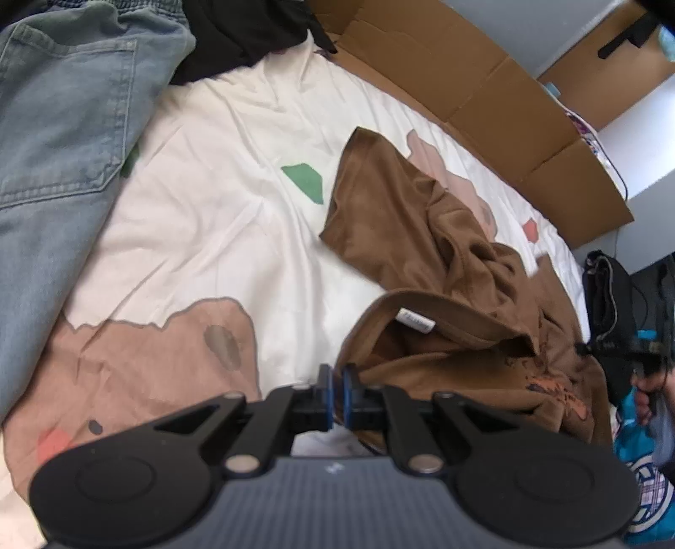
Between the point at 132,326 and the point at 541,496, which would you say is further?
the point at 132,326

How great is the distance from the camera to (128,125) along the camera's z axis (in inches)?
7.14

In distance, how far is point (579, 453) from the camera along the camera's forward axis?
0.164ft

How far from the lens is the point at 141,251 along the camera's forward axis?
19.3 cm

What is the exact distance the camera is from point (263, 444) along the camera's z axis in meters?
0.066

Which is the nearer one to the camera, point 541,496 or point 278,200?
point 541,496

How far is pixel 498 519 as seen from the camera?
38mm

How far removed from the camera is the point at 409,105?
0.522m

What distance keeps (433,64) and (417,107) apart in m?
0.103

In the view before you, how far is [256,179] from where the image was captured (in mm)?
262

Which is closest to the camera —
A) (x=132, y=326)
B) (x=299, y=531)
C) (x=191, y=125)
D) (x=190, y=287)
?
(x=299, y=531)

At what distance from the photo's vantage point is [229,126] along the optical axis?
0.266 m

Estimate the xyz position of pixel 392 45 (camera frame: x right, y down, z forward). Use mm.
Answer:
(114, -512, 475)

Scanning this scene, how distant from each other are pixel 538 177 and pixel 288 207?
0.582m

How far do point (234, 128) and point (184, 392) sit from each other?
249 millimetres

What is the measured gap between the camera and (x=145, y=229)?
197 mm

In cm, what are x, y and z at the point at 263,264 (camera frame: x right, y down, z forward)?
(-5.6, -2.5, 23.2)

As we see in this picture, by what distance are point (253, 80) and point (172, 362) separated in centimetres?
32.4

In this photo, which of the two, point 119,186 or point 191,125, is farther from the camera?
point 191,125

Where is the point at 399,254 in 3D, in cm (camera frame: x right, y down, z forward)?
(6.1, -4.2, 29.7)

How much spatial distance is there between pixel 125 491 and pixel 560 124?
2.410 feet

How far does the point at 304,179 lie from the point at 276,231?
7.7 centimetres

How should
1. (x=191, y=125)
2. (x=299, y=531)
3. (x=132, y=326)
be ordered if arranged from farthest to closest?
(x=191, y=125)
(x=132, y=326)
(x=299, y=531)
